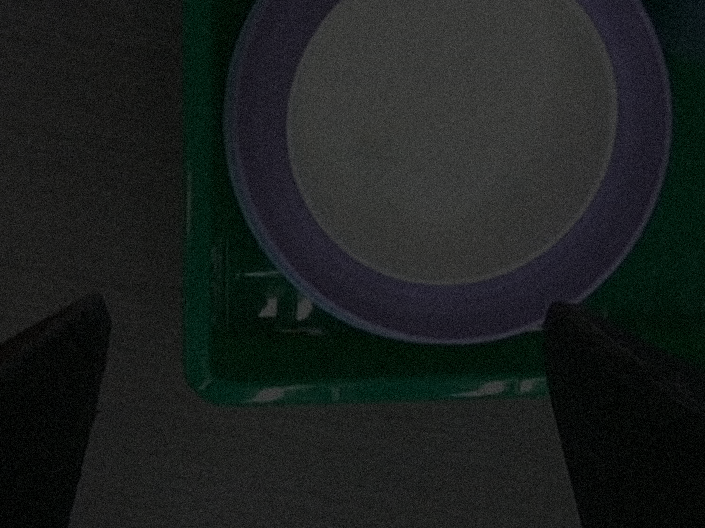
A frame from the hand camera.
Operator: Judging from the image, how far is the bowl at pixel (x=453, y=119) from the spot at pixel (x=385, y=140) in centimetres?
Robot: 3.5 cm.
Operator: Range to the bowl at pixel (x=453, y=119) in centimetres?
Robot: 35.1 cm.
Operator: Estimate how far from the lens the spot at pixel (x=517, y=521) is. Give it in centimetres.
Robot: 40.7 cm.
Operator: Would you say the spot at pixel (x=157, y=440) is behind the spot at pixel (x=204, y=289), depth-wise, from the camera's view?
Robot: Yep.
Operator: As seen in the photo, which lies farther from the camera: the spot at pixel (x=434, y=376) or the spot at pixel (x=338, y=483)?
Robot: The spot at pixel (x=338, y=483).
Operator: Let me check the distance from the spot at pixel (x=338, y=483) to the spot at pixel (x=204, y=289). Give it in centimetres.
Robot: 14.4 cm.
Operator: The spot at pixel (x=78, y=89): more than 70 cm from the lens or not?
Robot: Nope.
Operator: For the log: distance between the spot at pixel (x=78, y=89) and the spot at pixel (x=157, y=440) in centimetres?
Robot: 17.7 cm.
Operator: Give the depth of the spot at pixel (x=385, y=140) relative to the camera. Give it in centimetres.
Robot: 34.7 cm.
